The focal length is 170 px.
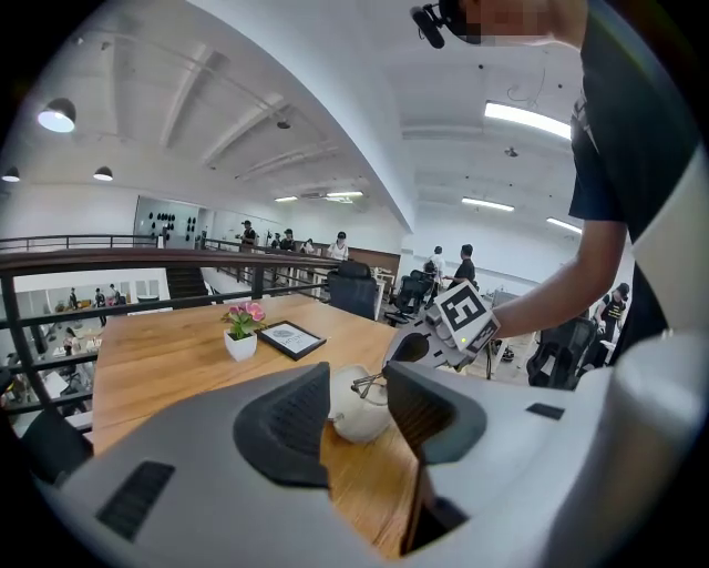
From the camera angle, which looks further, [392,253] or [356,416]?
[392,253]

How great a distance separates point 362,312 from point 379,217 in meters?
4.096

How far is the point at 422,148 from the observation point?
252.1 cm

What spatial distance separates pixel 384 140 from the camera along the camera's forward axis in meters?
1.807

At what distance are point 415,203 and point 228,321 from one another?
4.756 metres

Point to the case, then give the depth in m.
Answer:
(357, 413), 0.275 m

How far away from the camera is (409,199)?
341.8 cm

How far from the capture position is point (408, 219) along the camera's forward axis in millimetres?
3643

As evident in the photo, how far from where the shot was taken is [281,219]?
227.33 inches

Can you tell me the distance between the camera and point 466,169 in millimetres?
2697

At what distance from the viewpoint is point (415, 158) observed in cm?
286.0

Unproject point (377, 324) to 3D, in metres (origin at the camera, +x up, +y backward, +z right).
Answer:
(-0.213, -0.826, 0.110)

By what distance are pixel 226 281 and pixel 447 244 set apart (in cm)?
583.5

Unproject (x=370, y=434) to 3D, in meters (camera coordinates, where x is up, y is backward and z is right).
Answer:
(-0.255, -0.223, 0.025)

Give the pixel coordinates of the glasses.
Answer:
(372,386)

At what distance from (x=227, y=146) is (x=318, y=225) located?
356.2 centimetres

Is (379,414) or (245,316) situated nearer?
(379,414)

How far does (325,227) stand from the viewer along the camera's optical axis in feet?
17.884

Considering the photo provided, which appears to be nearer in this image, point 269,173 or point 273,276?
point 273,276
